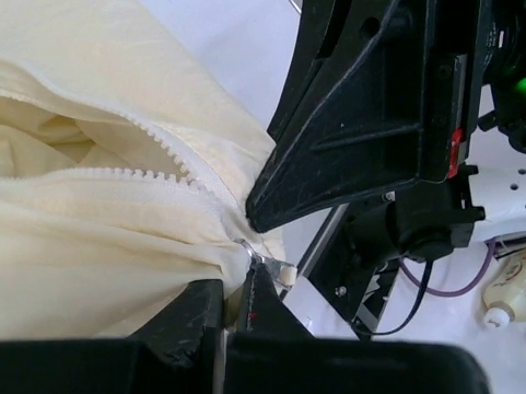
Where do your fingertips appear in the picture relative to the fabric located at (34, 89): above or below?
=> below
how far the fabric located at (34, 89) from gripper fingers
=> 137 millimeters
